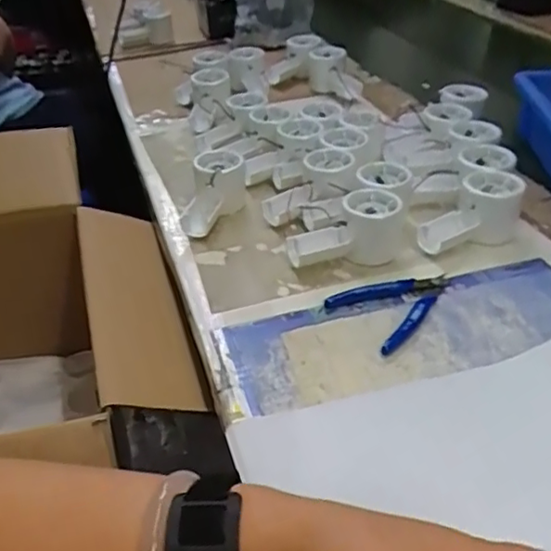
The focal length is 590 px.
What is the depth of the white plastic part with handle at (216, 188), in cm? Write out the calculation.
Opposite edges: (225, 149), (204, 237)
Real span across the line of sight ≈ 10.2 cm
Span in pixels = √((225 − 204)² + (237 − 149)²) = 90 px
Depth = focal length × real span / span in pixels = 590 × 10.2 / 90 = 66.9 cm
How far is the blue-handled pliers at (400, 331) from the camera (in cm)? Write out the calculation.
Opposite edges: (443, 277), (381, 353)
Real span across the line of sight ≈ 9.0 cm
Span in pixels = √((443 − 381)² + (353 − 277)²) = 98 px
Depth = focal length × real span / span in pixels = 590 × 9.0 / 98 = 54.2 cm
